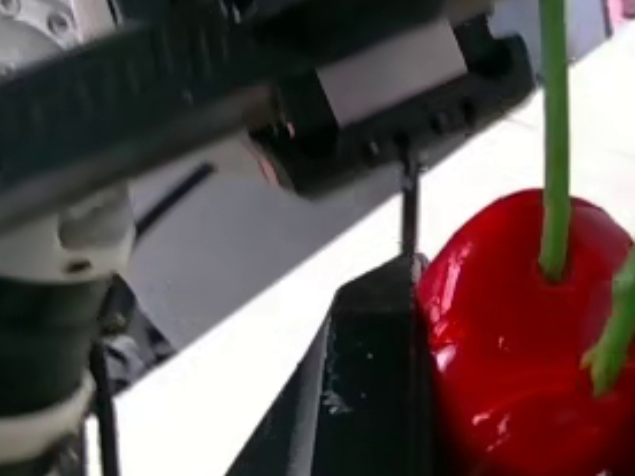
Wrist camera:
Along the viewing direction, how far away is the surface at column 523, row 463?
6.6 cm

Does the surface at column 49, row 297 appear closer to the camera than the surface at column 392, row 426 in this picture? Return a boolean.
false

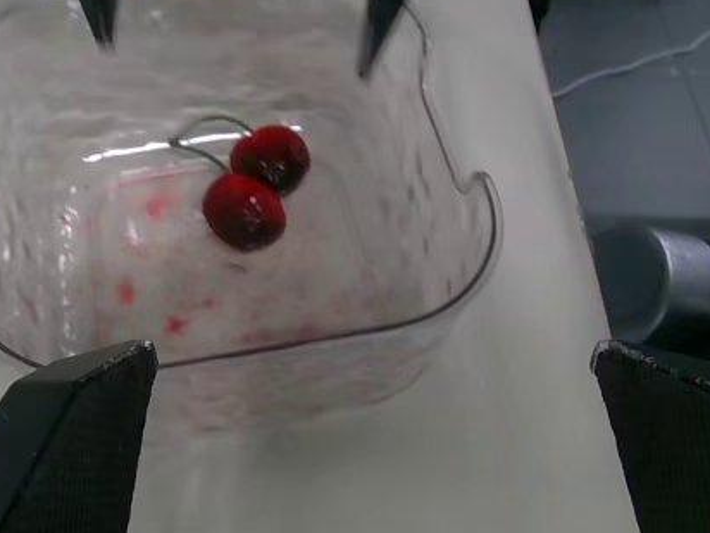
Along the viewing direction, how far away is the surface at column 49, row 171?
27.7 cm

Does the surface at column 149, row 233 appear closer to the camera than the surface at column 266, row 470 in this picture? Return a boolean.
false

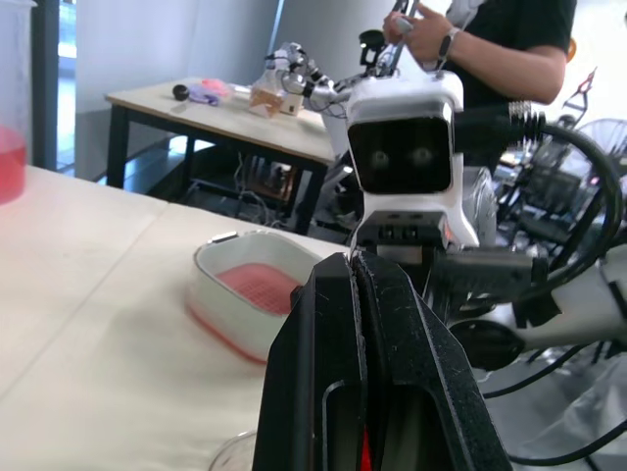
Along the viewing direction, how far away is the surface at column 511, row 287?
16.1 cm

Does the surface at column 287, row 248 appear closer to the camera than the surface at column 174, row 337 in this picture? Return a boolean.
false

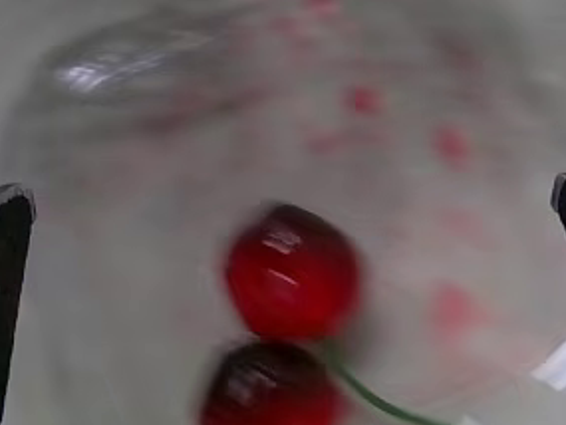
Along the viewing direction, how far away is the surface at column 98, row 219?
18.3 cm

